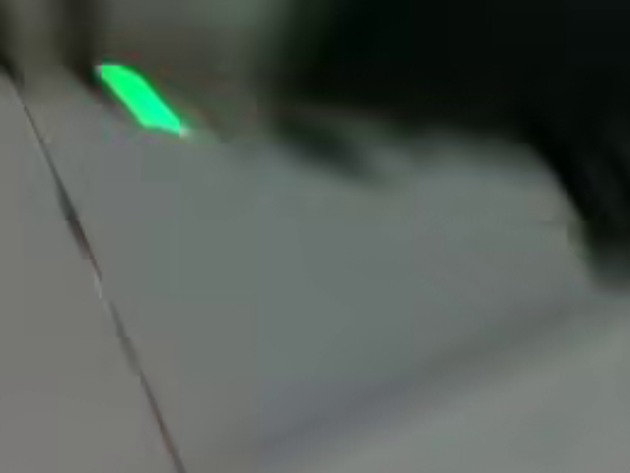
How much distance separates the camera from the surface at <347, 408>?
Answer:
About 0.879 metres.
depth from camera for the surface at <23, 253>
Answer:
About 0.818 metres.
Along the viewing direction, how far away is the surface at <376, 355>?
Answer:
About 0.877 metres.
Is the surface at <338, 326> less than 1.8 metres out from the lens? True or false?
Answer:
True.
i need the depth for the surface at <456, 425>
Answer:
About 0.776 metres.
